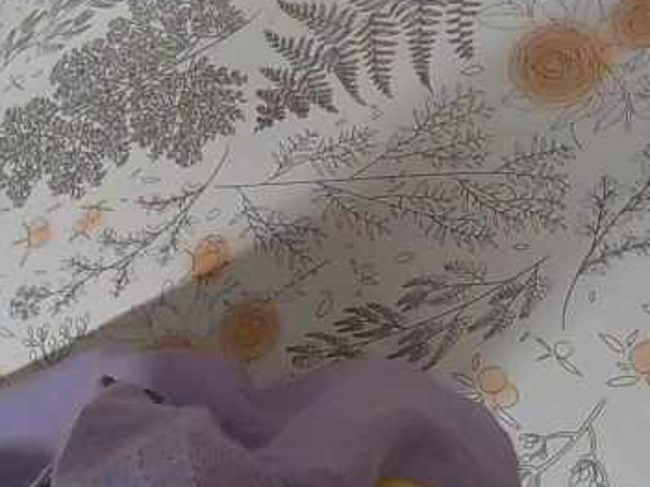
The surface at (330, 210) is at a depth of three hundred eighteen millimetres.
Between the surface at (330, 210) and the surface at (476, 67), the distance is ninety-one millimetres.
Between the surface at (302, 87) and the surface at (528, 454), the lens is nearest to the surface at (528, 454).
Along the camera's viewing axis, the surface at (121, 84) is three hundred sixty-nine millimetres out.
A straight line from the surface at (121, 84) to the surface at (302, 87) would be ninety-eight millimetres long.
